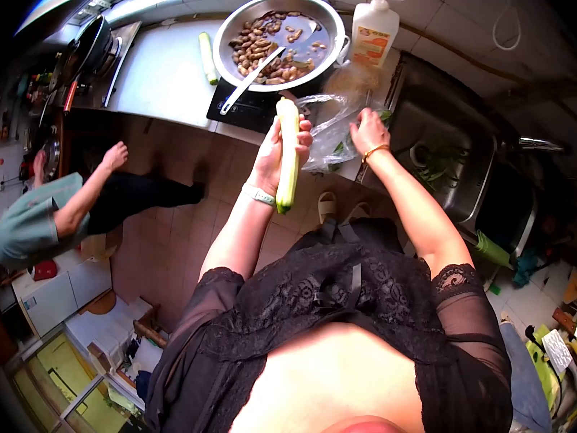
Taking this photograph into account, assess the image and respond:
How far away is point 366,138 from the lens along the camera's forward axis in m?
0.430

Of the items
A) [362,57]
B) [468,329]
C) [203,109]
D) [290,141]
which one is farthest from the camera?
[203,109]

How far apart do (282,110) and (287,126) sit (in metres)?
0.037

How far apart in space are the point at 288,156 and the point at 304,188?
3.227 ft

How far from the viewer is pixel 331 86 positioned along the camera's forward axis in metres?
0.477

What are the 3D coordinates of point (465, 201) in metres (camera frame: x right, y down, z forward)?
(0.605, -0.062, 0.580)

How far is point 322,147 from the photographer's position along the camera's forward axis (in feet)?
1.900

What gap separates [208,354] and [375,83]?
0.651m

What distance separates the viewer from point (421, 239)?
0.315m

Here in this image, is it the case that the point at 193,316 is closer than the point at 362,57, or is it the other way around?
the point at 193,316

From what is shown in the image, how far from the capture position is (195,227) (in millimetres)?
1665

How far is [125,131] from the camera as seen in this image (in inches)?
48.39

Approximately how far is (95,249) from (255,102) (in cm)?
215.2

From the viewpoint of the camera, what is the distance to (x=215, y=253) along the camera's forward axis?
0.388 m

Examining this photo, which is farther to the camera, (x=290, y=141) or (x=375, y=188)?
(x=375, y=188)

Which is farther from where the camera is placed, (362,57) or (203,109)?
(203,109)

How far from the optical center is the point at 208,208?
1578 millimetres

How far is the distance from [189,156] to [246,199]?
1.233 m

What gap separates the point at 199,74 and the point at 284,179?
0.506m

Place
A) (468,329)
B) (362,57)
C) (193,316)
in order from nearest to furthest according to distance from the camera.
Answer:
(468,329) → (193,316) → (362,57)

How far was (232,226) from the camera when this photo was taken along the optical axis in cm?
38.9

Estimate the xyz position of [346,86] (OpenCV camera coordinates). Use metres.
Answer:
(0.138, -0.320, 0.460)

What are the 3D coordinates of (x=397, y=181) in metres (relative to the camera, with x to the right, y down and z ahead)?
(0.201, -0.067, 0.372)
